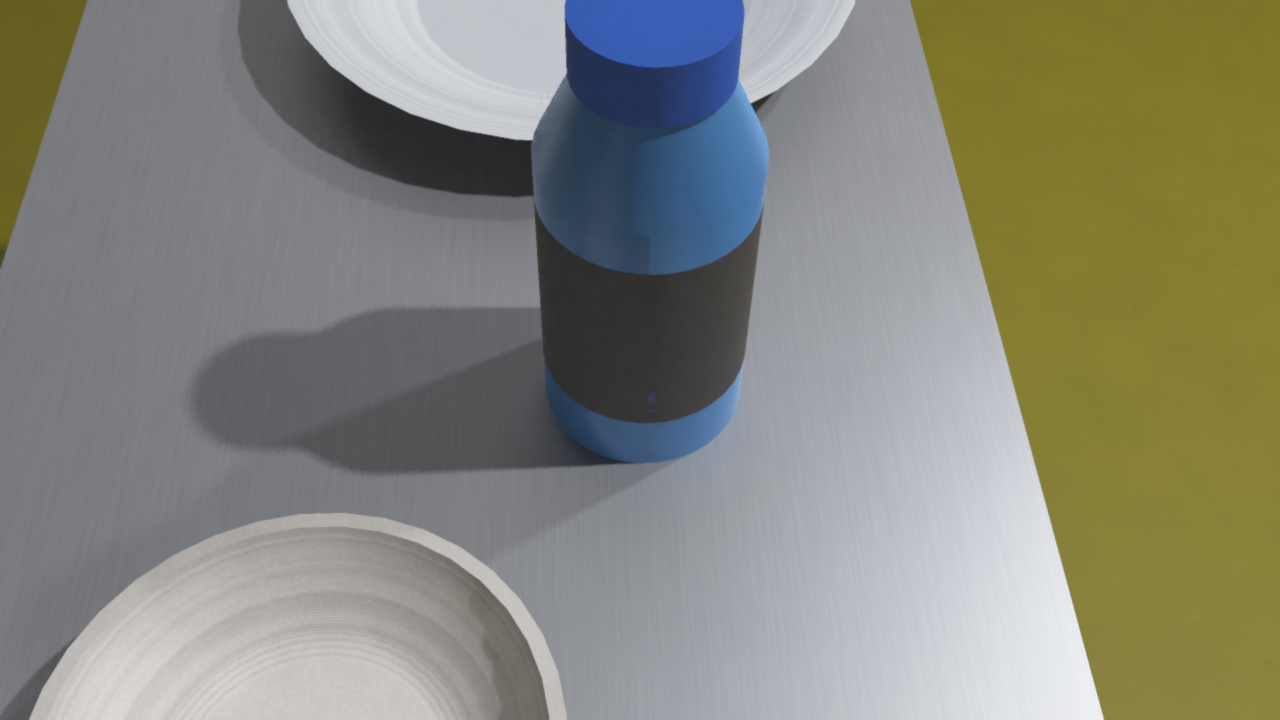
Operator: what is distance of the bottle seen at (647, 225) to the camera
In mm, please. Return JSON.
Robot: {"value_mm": 236}
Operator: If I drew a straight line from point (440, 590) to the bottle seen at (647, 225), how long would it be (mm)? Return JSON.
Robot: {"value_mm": 81}
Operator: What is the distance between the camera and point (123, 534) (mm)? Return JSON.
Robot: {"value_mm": 281}
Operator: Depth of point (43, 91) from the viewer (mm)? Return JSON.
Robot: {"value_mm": 1077}
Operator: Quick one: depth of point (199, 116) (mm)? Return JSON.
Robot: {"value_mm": 359}
